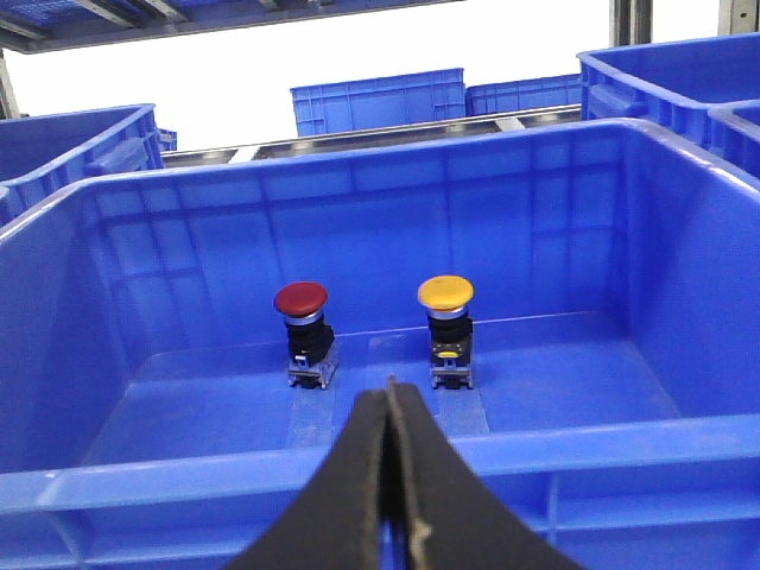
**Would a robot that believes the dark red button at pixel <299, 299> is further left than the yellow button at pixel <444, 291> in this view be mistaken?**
No

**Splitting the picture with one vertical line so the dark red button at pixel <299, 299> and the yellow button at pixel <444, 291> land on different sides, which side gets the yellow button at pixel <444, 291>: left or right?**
Right

